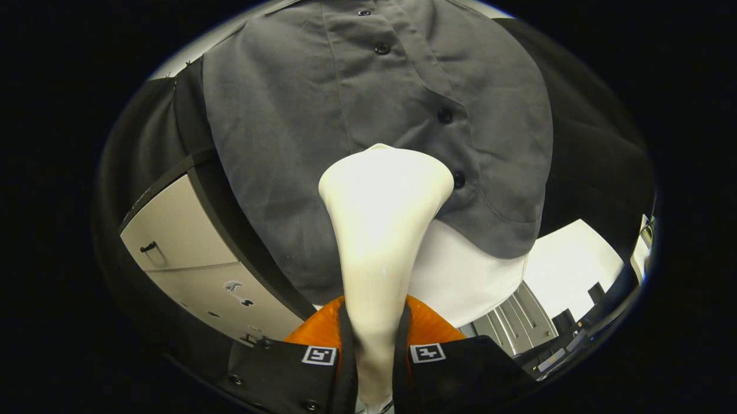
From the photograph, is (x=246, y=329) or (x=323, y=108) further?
(x=246, y=329)

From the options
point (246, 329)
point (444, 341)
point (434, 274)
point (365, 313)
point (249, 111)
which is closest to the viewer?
point (444, 341)

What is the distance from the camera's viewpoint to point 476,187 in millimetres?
180

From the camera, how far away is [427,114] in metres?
0.153

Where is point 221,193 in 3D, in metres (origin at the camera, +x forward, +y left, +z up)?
(0.188, 0.179, 0.022)

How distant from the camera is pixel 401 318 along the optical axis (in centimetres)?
9.3

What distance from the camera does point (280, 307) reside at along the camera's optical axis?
11.18 inches

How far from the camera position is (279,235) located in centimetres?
17.3

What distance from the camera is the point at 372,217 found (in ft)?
0.380

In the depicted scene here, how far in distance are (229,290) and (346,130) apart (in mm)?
358

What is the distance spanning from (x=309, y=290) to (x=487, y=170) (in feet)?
0.850

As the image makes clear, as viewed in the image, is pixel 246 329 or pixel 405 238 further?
pixel 246 329

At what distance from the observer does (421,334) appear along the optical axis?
0.074 m

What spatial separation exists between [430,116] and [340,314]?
7.55 inches

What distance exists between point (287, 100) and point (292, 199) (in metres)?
0.107

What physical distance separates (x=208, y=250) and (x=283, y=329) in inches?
11.72

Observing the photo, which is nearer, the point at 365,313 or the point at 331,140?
the point at 365,313

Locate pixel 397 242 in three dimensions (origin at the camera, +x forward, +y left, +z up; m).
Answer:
(0.111, -0.017, -0.024)

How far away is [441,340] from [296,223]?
6.18 inches

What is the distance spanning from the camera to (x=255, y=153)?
14.7 cm

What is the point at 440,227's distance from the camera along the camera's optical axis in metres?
0.206

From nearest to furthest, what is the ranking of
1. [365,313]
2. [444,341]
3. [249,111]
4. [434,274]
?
[444,341] < [365,313] < [249,111] < [434,274]

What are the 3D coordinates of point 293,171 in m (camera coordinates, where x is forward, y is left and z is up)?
(0.161, 0.066, 0.037)
